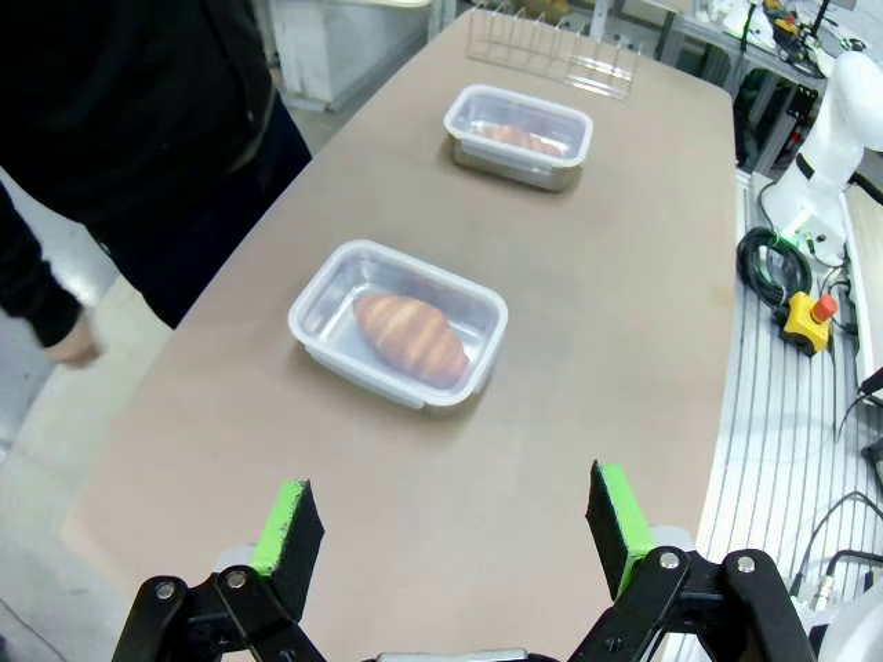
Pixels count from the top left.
> Quick one: is the croissant at x=409, y=331 under 4.5cm wide?
No.
